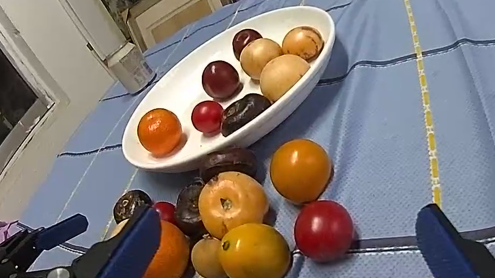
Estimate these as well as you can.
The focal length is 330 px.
Operator: Toward which side of the frame must the pale round fruit at (x=205, y=252) be moved to get to the red tomato at (x=323, y=230)? Say left or right.
Robot: right
Operator: Hey, can you tell me if the red tomato at (x=323, y=230) is wider than 6 centimetres? Return a boolean.
Robot: False
Operator: To put the red tomato at (x=323, y=230) where the white plate at (x=178, y=91) is, should it go right or left in the photo?
Robot: left
Operator: does moving the pale round fruit at (x=205, y=252) to the white plate at (x=178, y=91) mean bringing it closer to the camera or farther from the camera?
Robot: farther
Operator: Okay, so there's the white plate at (x=178, y=91). Is the red tomato at (x=323, y=230) closer to the camera than that, or farther?
Robot: closer
Operator: quick one: in the image, would the pale round fruit at (x=205, y=252) go down or up to get to the white plate at (x=178, y=91)?
Robot: up
